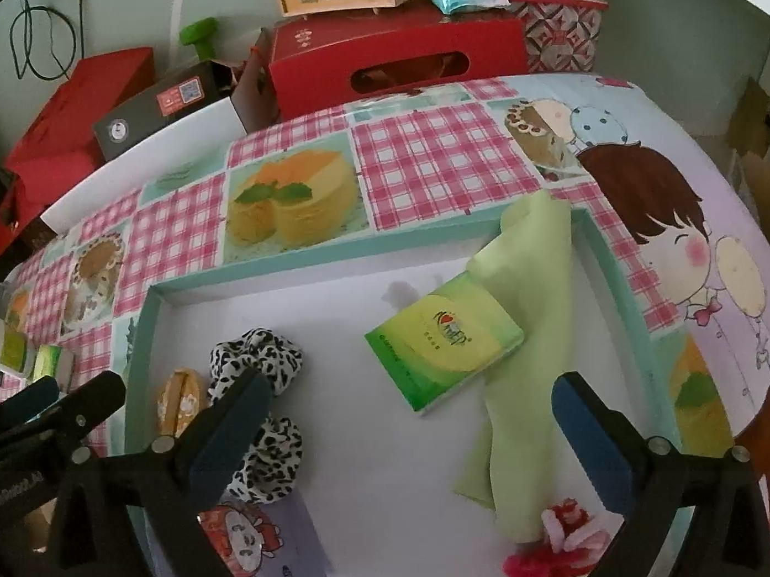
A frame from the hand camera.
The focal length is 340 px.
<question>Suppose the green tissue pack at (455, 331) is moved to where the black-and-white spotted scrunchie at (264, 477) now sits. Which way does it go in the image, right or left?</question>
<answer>left</answer>
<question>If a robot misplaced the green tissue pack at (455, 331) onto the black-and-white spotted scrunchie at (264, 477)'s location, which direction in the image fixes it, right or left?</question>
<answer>right</answer>
